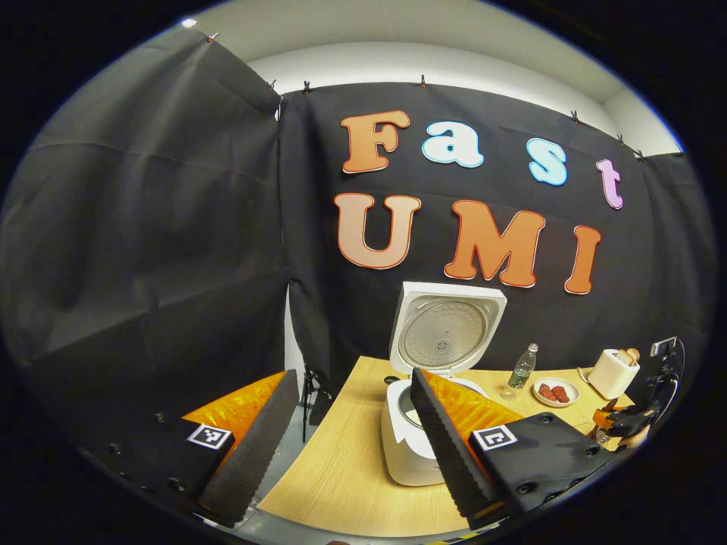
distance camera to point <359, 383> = 71.1 centimeters.
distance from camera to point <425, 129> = 76.4 centimeters.
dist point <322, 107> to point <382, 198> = 58.9 centimeters.
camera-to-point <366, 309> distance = 98.0 centimeters.
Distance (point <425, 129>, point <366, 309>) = 86.2 centimeters.
